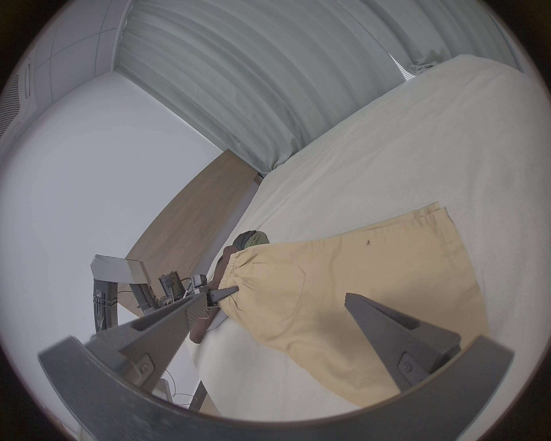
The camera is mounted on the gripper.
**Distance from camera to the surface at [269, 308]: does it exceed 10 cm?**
yep

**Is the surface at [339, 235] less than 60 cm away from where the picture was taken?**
yep

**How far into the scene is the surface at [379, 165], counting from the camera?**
Close to 33.2 cm.

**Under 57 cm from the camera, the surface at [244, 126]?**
nope

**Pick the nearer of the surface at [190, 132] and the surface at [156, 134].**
Going with the surface at [156, 134].

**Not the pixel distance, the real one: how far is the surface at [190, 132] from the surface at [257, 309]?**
Around 161.2 cm.

